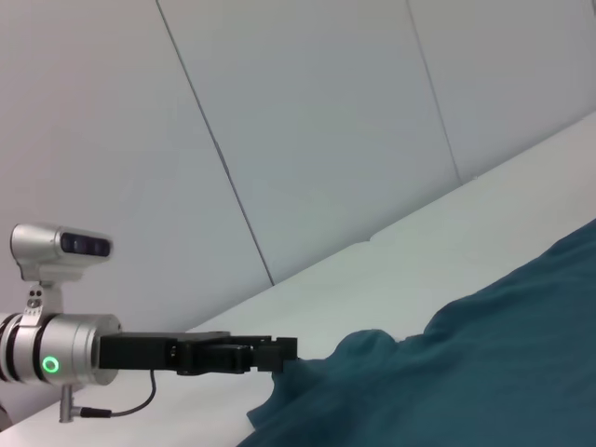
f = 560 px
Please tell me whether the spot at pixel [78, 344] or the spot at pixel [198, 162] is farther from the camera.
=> spot at pixel [198, 162]
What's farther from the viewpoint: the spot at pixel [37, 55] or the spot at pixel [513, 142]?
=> spot at pixel [513, 142]
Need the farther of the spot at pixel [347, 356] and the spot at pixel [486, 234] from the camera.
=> spot at pixel [486, 234]
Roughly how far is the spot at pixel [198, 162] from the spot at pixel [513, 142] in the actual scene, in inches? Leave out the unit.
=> 22.5
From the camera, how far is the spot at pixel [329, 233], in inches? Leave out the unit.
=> 35.8
